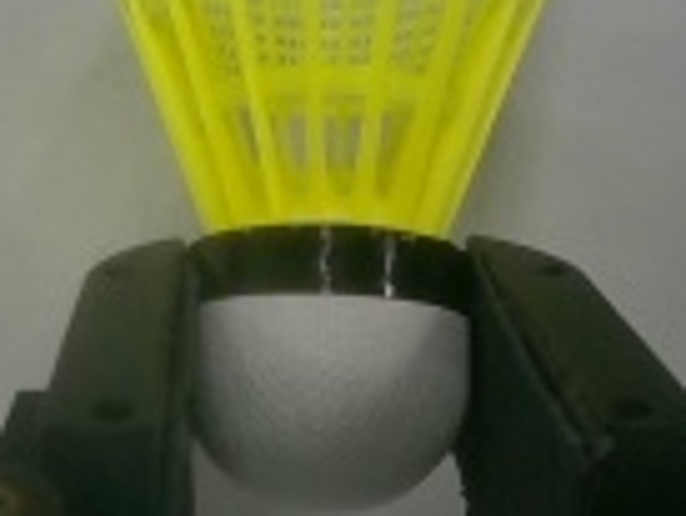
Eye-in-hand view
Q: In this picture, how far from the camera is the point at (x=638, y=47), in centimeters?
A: 17.8cm
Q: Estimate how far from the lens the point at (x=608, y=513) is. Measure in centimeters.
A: 7.4cm
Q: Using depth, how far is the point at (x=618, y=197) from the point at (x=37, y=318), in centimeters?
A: 8.4cm
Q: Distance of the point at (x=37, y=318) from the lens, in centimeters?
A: 13.0cm
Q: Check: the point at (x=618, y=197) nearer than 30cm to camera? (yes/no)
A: yes
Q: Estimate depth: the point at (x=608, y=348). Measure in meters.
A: 0.084m
